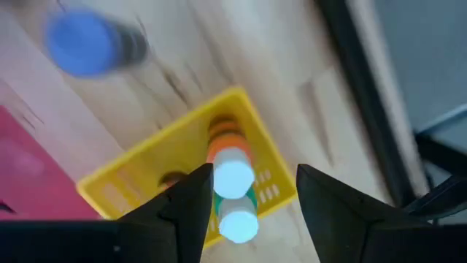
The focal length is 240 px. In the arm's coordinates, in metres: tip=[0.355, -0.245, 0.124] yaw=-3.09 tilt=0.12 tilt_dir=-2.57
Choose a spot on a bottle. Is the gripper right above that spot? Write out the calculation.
Bottle: pixel (229, 150)
Where the gripper would land: (235, 123)
Gap right in the image ≈ -0.008 m
Gap up in the image ≈ -0.007 m
Image right, in the arm's axes = (cos(yaw), sin(yaw)) = (cos(-3.09), sin(-3.09)) = (-0.999, -0.052)
Image up, in the arm's axes = (-sin(yaw), cos(yaw)) = (0.052, -0.999)
Move = gap right × image right + gap up × image up = -0.008 × (-0.999, -0.052) + (-0.007) × (0.052, -0.999) = (0.008, 0.007) m
Target = tip + move = (0.355, -0.245) + (0.008, 0.007) = (0.363, -0.238) m
Distance to move = √(0.008² + 0.007²) = 0.011 m
Lined up (within 0.02 m)? 0.011 < 0.02, so yes
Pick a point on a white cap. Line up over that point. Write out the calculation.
White cap: pixel (234, 172)
Where the gripper would land: (235, 123)
Gap right in the image ≈ -0.007 m
Gap up in the image ≈ -0.015 m
Image right, in the arm's axes = (cos(yaw), sin(yaw)) = (cos(-3.09), sin(-3.09)) = (-0.999, -0.052)
Image up, in the arm's axes = (-sin(yaw), cos(yaw)) = (0.052, -0.999)
Move = gap right × image right + gap up × image up = -0.007 × (-0.999, -0.052) + (-0.015) × (0.052, -0.999) = (0.006, 0.015) m
Target = tip + move = (0.355, -0.245) + (0.006, 0.015) = (0.361, -0.230) m
Distance to move = √(0.006² + 0.015²) = 0.016 m
Lined up before the move (within 0.02 m)? 0.016 < 0.02, so yes
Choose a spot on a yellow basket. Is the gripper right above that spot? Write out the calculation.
Yellow basket: pixel (122, 185)
Where the gripper would land: (235, 123)
Gap right in the image ≈ -0.104 m
Gap up in the image ≈ -0.064 m
Image right, in the arm's axes = (cos(yaw), sin(yaw)) = (cos(-3.09), sin(-3.09)) = (-0.999, -0.052)
Image up, in the arm's axes = (-sin(yaw), cos(yaw)) = (0.052, -0.999)
Move = gap right × image right + gap up × image up = -0.104 × (-0.999, -0.052) + (-0.064) × (0.052, -0.999) = (0.101, 0.069) m
Target = tip + move = (0.355, -0.245) + (0.101, 0.069) = (0.456, -0.176) m
Distance to move = √(0.101² + 0.069²) = 0.122 m
Lined up (within 0.02 m)? 0.122 ≥ 0.02, so no
